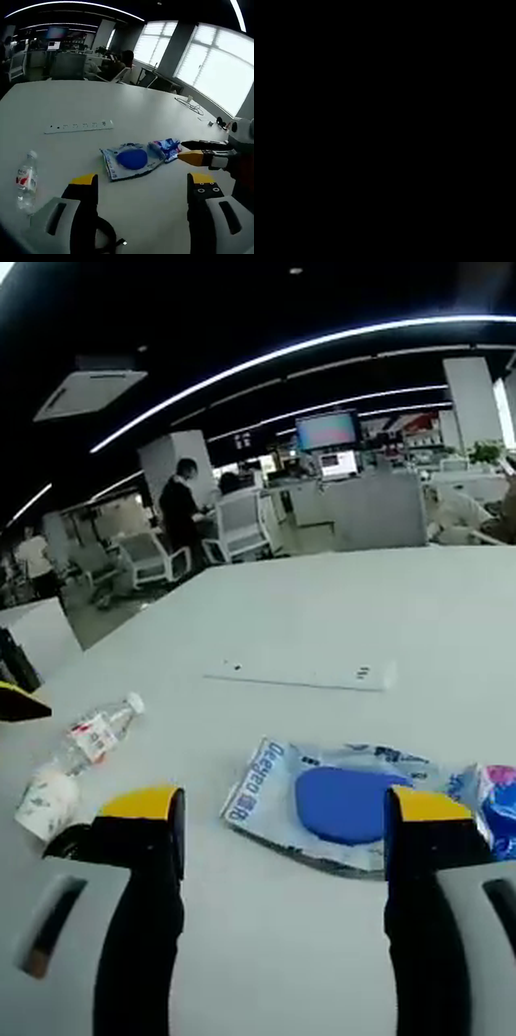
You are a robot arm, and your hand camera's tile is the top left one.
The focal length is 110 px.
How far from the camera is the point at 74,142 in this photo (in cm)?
35.8

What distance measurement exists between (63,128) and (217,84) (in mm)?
2518

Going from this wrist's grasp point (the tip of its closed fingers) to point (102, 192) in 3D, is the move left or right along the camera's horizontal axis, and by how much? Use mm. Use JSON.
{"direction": "left", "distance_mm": 87}

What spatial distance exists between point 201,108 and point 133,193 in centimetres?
164.9

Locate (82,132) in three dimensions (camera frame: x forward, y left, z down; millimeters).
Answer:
(404, 172, 23)

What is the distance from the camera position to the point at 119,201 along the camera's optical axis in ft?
0.805

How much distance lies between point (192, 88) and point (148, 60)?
1.950 m

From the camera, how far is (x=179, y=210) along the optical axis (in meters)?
0.241

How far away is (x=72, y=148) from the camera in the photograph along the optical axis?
335 mm

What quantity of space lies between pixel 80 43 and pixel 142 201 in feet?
20.790

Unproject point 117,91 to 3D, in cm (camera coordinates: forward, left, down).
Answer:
(84.6, 7.8, -27.9)

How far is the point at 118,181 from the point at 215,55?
275.6 cm

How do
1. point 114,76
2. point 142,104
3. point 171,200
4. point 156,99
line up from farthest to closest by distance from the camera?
point 114,76 > point 156,99 > point 142,104 > point 171,200

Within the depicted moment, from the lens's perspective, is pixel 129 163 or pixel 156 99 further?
pixel 156 99

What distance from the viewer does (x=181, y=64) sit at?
7.301ft

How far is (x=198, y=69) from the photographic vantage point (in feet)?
6.134

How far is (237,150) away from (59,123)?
22.12 inches

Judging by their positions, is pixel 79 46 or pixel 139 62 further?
pixel 79 46

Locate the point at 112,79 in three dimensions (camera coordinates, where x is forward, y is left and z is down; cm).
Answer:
(168.0, 25.2, -75.7)

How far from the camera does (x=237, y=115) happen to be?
48.63 inches

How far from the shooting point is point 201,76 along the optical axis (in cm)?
184.4

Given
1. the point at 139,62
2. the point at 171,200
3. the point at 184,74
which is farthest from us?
the point at 139,62

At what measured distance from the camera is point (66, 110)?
0.480 meters

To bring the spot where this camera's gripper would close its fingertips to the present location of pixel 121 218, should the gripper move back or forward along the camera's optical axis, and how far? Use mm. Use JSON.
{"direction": "forward", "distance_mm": 85}

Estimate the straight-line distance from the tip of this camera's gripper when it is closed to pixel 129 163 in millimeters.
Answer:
229

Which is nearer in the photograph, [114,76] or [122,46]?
[114,76]

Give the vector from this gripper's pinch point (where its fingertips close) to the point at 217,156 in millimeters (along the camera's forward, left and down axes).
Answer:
(18, -139, 3)
